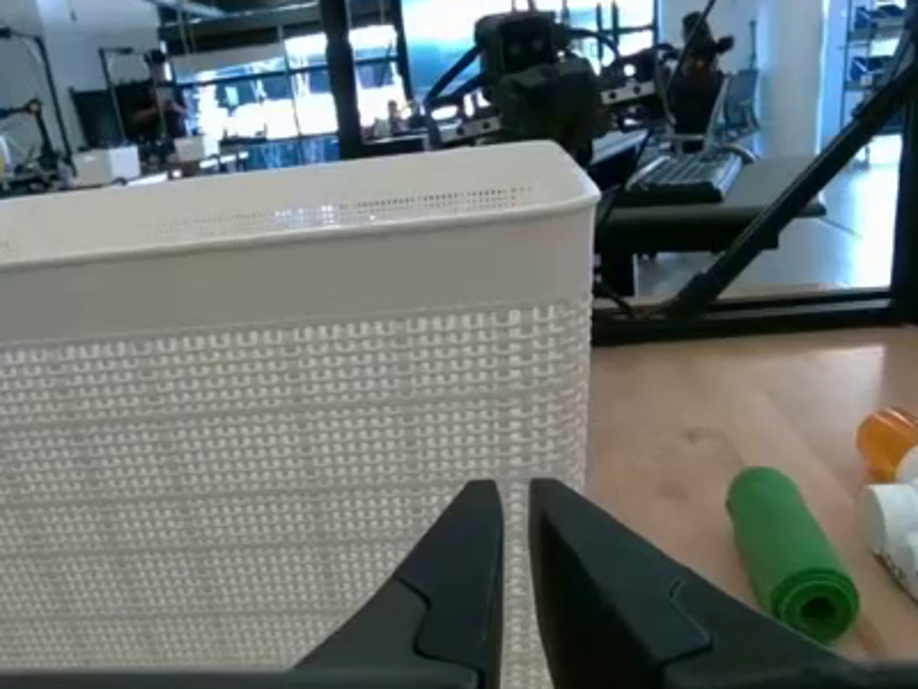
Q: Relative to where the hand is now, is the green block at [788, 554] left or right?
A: right
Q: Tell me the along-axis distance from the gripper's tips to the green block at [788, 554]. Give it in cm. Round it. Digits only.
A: 20
